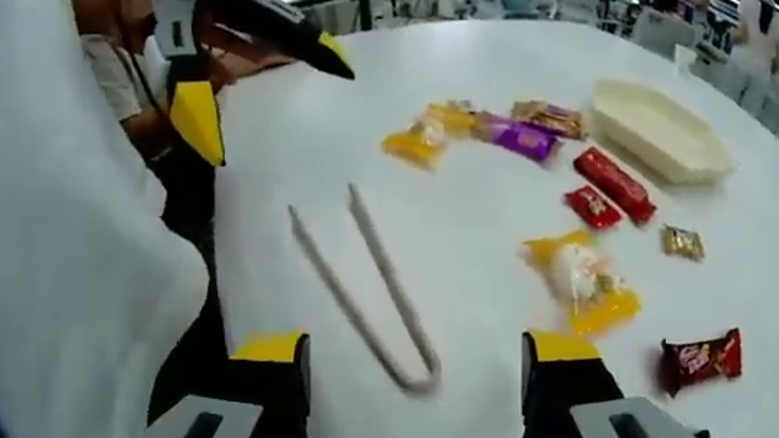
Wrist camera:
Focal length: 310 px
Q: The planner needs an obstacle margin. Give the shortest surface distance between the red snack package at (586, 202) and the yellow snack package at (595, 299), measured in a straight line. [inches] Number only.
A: 0.6
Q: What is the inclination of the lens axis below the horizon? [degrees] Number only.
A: 47
